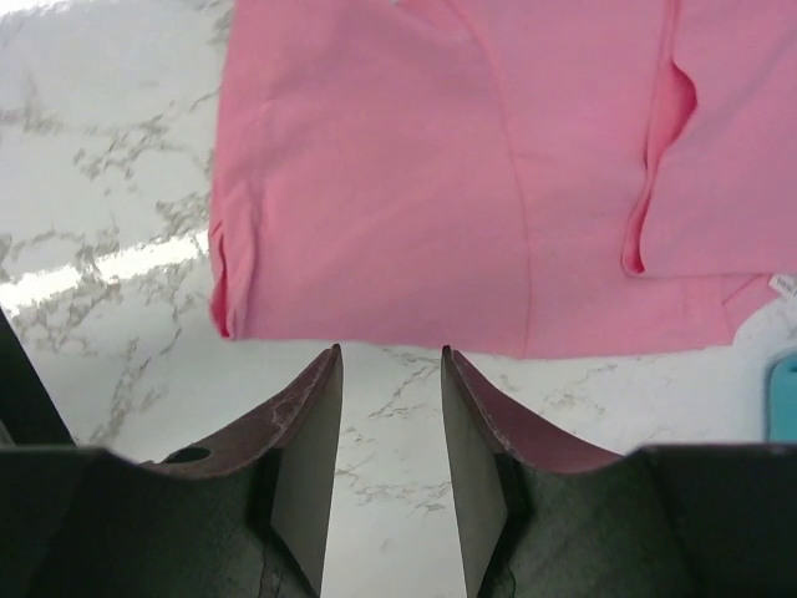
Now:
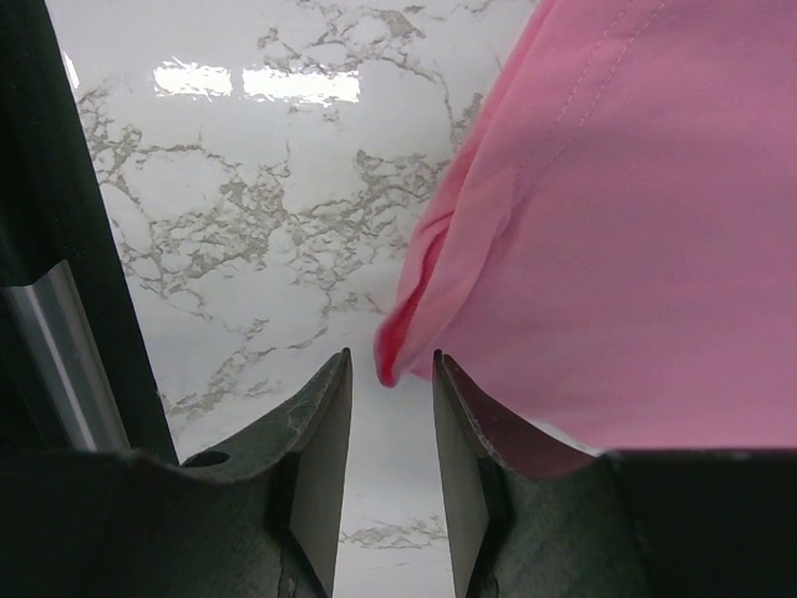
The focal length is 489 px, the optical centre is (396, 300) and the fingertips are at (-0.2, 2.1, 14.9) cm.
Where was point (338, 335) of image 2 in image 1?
[190, 329]
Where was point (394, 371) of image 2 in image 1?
[228, 329]
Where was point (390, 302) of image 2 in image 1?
[211, 289]
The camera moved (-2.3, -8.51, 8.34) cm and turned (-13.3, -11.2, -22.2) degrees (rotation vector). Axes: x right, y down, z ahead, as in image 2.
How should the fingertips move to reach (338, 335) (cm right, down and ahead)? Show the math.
In image 1: (190, 329)
Lens distortion: small
Corrected for the turn = (190, 329) rotated by (13.3, 11.2, 22.2) degrees = (315, 158)
Parallax in y = 158 - 335 = -177 px
Pixels from centre = 158 - 300 = -142 px
Depth = (focal length · move down - pixels from centre · move ahead) / parallax = (489 · (-8.51) - (-142) · 8.34) / (-177) = (-4161.39 - (-1184.28)) / (-177) = -2977.11 / (-177) = 16.8 cm
Right of the camera = (x - centre x) · depth / focal length = (338 - 396) · 16.8 / 489 = -2.0 cm
Down from the camera = (y - centre y) · depth / focal length = (335 - 300) · 16.8 / 489 = 1.2 cm
Offset = (right, down, depth) - fingertips = (-2.0, 1.2, 16.8) - (-0.2, 2.1, 14.9) = (-1.8, -0.9, 1.9) cm
Between the fingers? no
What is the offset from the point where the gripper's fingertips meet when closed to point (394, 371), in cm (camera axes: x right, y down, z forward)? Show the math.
In image 1: (228, 329)
Lens distortion: small
Corrected for the turn = (228, 329) rotated by (13.3, 11.2, 22.2) degrees = (348, 172)
Parallax in y = 172 - 371 = -199 px
Pixels from centre = 172 - 300 = -128 px
Depth = (focal length · move down - pixels from centre · move ahead) / parallax = (489 · (-8.51) - (-128) · 8.34) / (-199) = (-4161.39 - (-1067.52)) / (-199) = -3093.87 / (-199) = 15.5 cm
Right of the camera = (x - centre x) · depth / focal length = (394 - 396) · 15.5 / 489 = -0.1 cm
Down from the camera = (y - centre y) · depth / focal length = (371 - 300) · 15.5 / 489 = 2.3 cm
Offset = (right, down, depth) - fingertips = (-0.1, 2.3, 15.5) - (-0.2, 2.1, 14.9) = (0.1, 0.2, 0.6) cm
Between the fingers? yes
